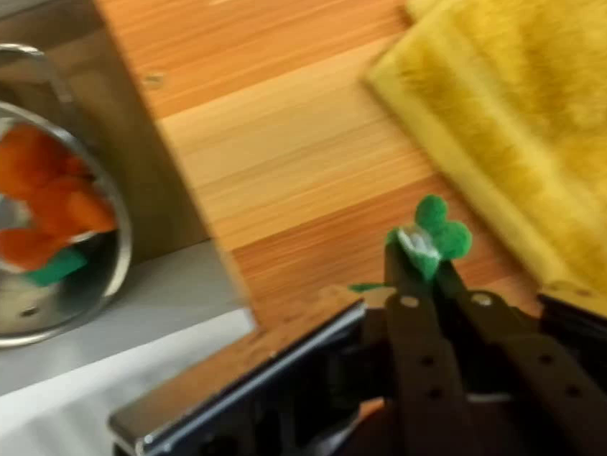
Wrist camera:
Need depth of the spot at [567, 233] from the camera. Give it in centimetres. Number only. 21.6
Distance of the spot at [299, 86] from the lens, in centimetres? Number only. 20.4
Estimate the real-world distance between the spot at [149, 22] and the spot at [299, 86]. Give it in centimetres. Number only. 5.8
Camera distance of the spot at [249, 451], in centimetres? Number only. 8.7
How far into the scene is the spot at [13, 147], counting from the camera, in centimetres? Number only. 26.0
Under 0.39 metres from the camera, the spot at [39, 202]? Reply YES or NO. YES.
